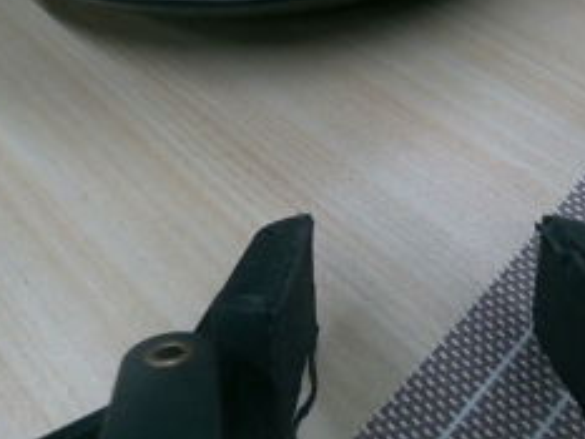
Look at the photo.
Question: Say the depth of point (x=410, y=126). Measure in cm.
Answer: Roughly 14 cm from the viewpoint.

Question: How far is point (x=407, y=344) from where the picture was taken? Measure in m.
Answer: It's about 0.11 m away.

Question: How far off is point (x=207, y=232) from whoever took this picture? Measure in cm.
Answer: That's 13 cm.

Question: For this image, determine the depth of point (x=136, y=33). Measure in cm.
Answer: About 18 cm.

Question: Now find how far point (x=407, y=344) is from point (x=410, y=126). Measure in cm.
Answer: About 6 cm apart.

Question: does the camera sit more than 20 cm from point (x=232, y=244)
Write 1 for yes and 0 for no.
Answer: 0

